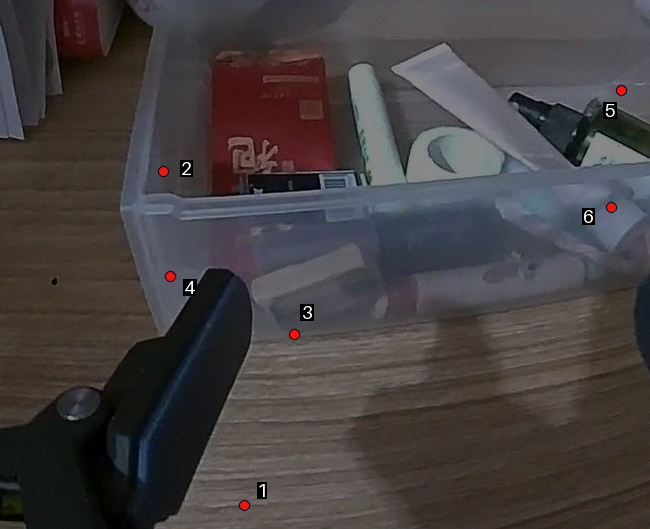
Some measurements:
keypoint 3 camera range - 22 centimeters.
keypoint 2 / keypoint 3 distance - 7 centimeters.
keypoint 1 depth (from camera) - 19 centimeters.
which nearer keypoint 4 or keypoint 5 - Keypoint 4.
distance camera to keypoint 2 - 20 centimeters.
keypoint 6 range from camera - 19 centimeters.
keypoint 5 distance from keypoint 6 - 18 centimeters.
